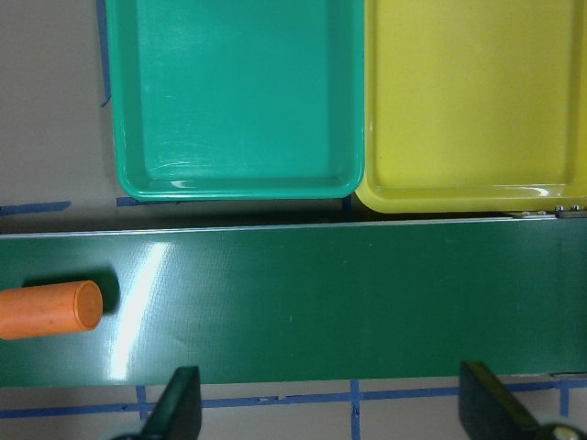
Estimate how far the surface at [293, 344] lies from the surface at [527, 229] in the physical scene. Report lengths in inches.
=> 9.6
Measure how far the surface at [96, 182] and the surface at [401, 27] are from each other. Report lengths in inches.
=> 14.2
The surface at [59, 329] is how far from the camera? Report lengths in inches.
=> 15.0
What depth does the camera see the surface at [392, 100] at? Report lengths in inches.
=> 17.5
Estimate the real-world distance between the surface at [392, 100] and the surface at [484, 214]. Report lengths in inches.
=> 6.1
